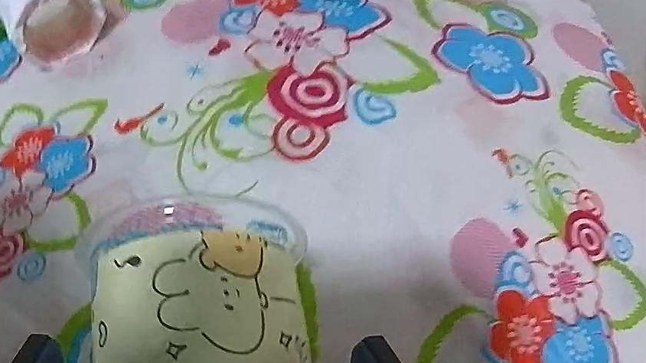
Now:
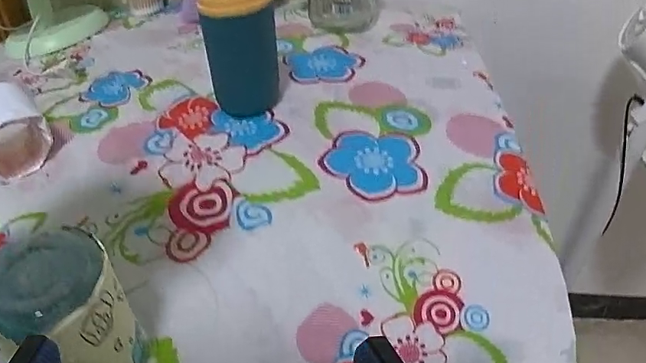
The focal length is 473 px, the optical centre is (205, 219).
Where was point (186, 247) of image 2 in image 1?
[299, 142]
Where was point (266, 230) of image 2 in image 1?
[392, 126]
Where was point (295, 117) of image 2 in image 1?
[394, 3]
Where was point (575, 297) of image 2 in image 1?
hidden
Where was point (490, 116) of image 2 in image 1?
[590, 30]
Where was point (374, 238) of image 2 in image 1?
[512, 145]
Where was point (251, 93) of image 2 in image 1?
out of view
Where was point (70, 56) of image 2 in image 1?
out of view
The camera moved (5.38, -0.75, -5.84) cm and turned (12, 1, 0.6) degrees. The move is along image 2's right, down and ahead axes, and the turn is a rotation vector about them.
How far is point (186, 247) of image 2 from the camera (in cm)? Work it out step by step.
Match in image 1: (299, 142)
Lens distortion: small
With the camera's turn undone = (299, 142) rotated by (-12, -1, -0.6) degrees = (289, 241)
Parallax in x = 289 - 186 = 103 px
Pixels from centre = 289 - 205 = 84 px
Depth = (focal length · move right - pixels from centre · move ahead) / parallax = (473 · 5.38 - 84 · (-5.84)) / 103 = (2544.74 - (-490.56)) / 103 = 3035.3 / 103 = 29.5 cm
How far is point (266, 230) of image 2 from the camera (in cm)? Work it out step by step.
Match in image 1: (392, 126)
Lens distortion: too large to triangulate
Estimated depth ≈ 29.0 cm
